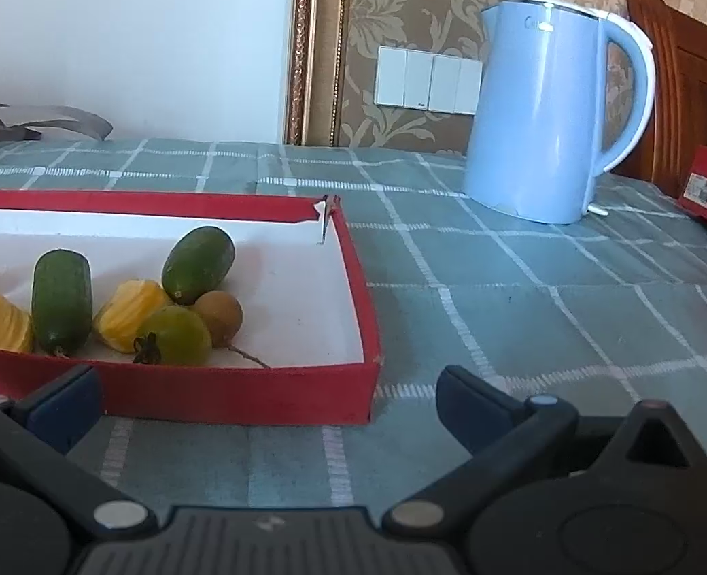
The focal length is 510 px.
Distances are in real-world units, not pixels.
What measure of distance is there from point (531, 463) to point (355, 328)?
191mm

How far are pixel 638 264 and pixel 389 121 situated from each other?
0.45m

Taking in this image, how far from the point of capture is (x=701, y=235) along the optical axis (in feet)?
1.82

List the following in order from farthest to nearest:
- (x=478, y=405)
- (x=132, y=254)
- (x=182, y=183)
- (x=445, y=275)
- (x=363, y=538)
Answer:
(x=182, y=183), (x=445, y=275), (x=132, y=254), (x=478, y=405), (x=363, y=538)

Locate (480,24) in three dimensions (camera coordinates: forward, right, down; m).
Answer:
(0.704, 0.215, -0.402)

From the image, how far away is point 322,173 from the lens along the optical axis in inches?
21.62

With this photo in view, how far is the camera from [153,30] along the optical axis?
2.241 feet

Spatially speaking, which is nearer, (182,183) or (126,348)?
(126,348)

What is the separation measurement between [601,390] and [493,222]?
0.25 metres

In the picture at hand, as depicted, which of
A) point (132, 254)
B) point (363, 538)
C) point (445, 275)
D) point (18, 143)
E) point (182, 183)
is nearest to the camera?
point (363, 538)

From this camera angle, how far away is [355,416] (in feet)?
0.69

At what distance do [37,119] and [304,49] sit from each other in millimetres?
388

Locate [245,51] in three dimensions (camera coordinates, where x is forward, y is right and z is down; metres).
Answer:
(0.734, -0.164, -0.376)

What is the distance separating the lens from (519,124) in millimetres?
485

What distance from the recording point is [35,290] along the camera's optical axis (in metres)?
0.22

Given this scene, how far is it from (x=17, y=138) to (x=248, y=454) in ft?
2.06

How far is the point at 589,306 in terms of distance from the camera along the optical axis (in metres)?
0.35

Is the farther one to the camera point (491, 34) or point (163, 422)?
point (491, 34)

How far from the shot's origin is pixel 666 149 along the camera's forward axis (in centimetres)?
77.4

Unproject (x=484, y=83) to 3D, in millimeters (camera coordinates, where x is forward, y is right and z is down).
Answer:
(515, 151, -219)

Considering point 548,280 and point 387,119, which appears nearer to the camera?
point 548,280

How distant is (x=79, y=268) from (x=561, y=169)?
45.2 cm

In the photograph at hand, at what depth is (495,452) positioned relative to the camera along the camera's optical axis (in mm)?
76
